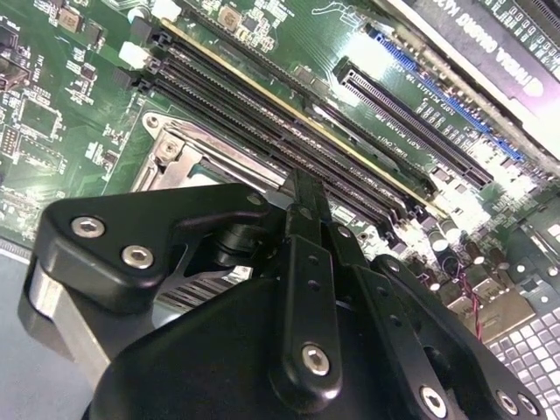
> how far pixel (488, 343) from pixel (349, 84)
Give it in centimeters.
17 cm.
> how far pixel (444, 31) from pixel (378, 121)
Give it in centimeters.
9 cm.
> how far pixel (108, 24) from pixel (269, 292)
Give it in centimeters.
13 cm.
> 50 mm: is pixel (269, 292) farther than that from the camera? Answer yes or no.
Yes.
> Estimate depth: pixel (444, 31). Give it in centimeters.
7 cm.
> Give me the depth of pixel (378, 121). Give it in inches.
6 in.
